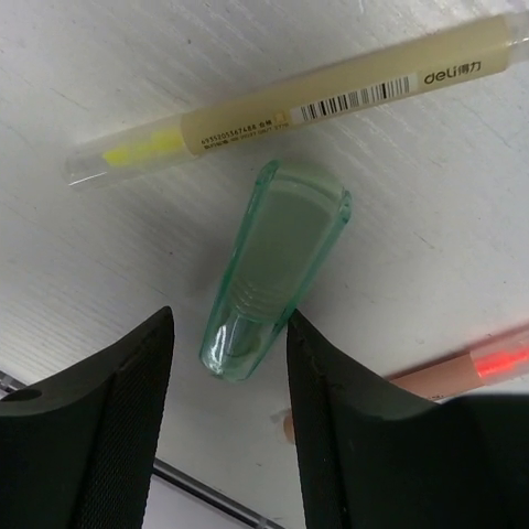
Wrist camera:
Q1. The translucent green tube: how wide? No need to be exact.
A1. around 25 millimetres

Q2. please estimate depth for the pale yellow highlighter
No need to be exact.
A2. around 103 millimetres

